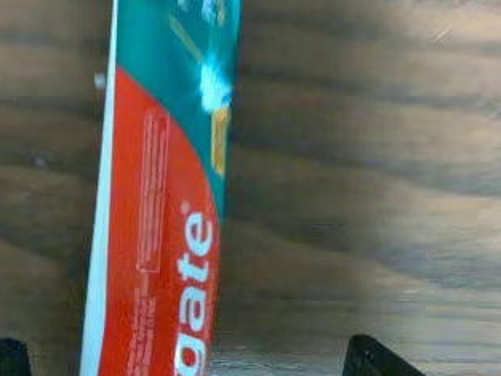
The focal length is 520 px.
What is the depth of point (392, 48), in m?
0.11
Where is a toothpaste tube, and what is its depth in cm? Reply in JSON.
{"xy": [167, 112], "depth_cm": 7.8}
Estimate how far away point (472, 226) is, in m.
0.11
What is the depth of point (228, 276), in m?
0.11
